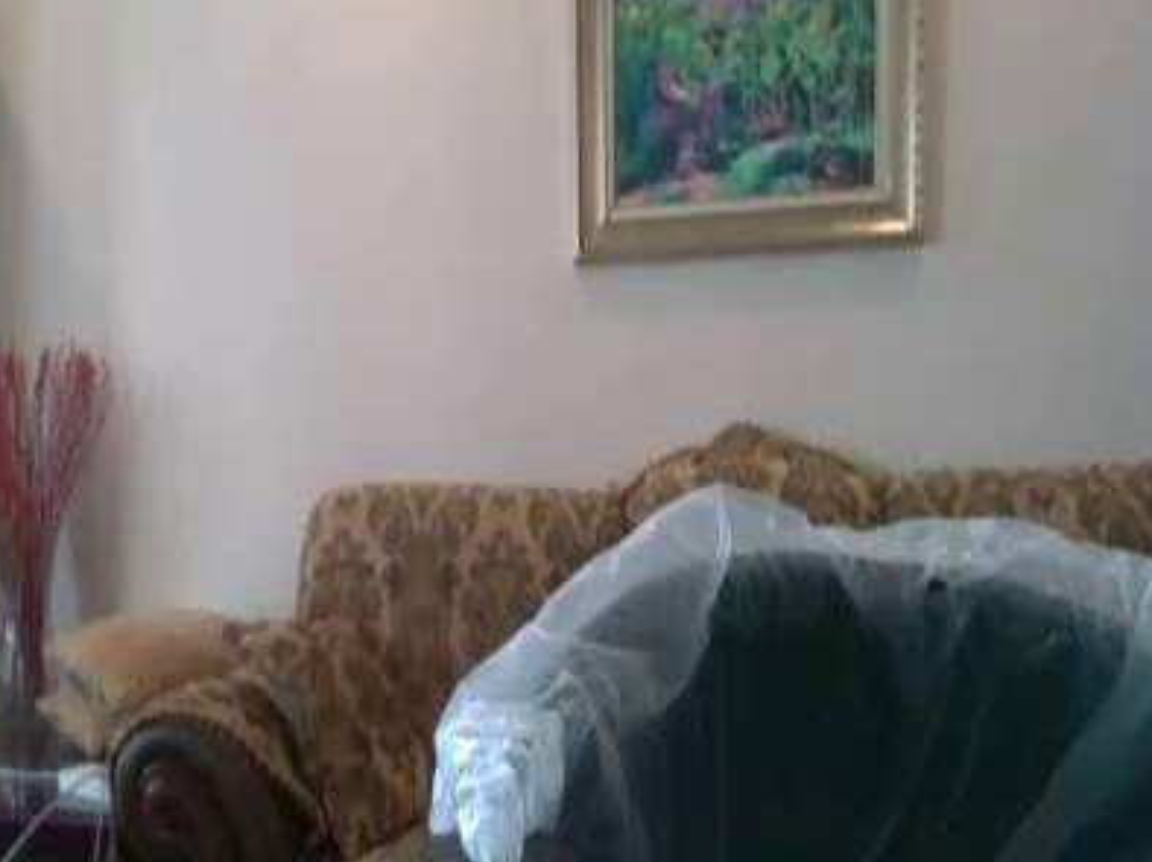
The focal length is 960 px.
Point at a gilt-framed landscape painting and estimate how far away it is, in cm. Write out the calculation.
Position in the image: (747, 10)
Endpoints: (581, 63), (923, 59)
Size in the image = sqrt((923 - 581)^2 + (63 - 59)^2) = 342 px
Actual size ≈ 78.5 cm
Distance = focal length * actual size / size in the image = 960 * 78.5 / 342 = 220.4 cm
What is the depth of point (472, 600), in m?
2.103
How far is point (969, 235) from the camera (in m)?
2.196
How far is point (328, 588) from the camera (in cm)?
217.2
